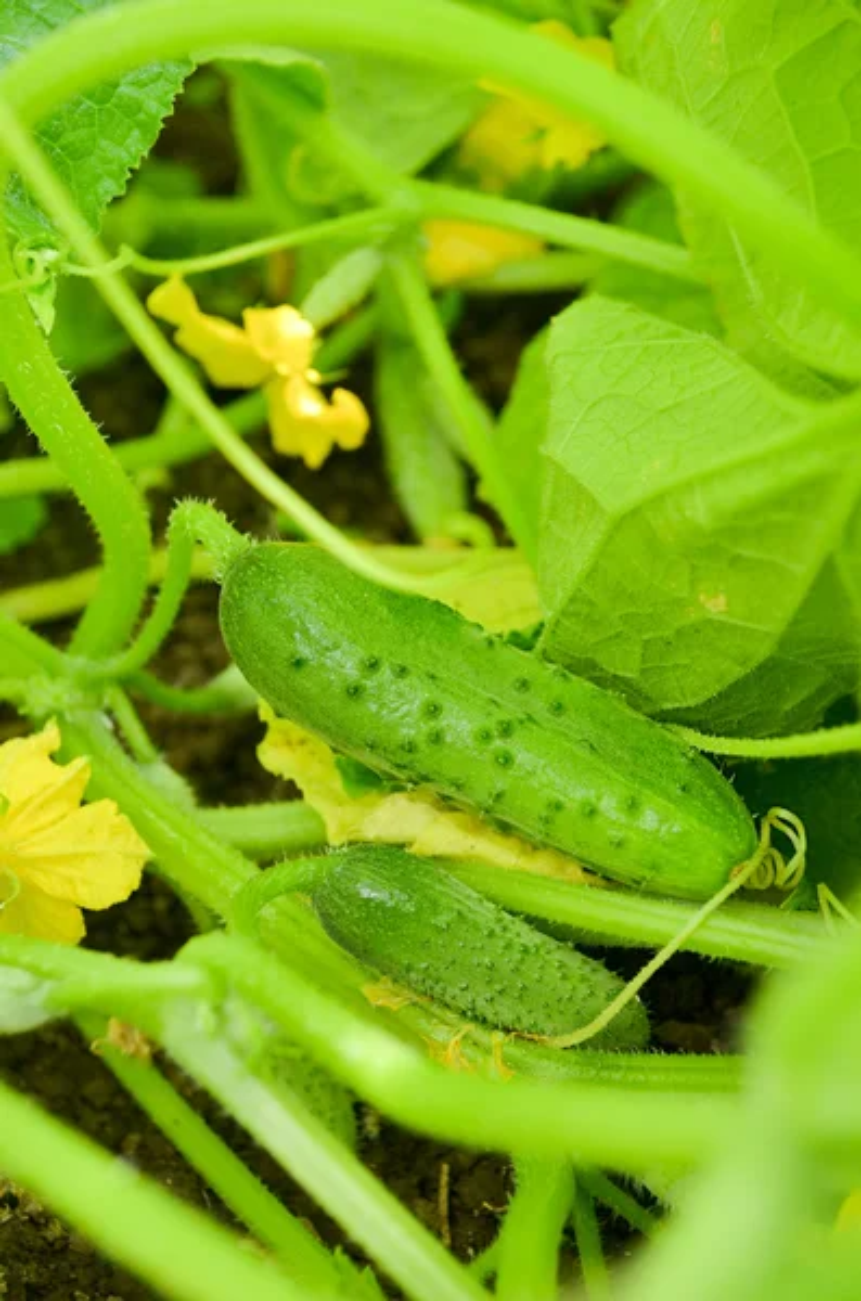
Euclidean the yellow flower seen at (270, 367)–the young cucumber fruit seen at (478, 720) - 10.5 cm
the young cucumber fruit seen at (478, 720) distance to camera - 41.7 cm
the yellow flower seen at (270, 367) depth from viewpoint - 48.8 cm
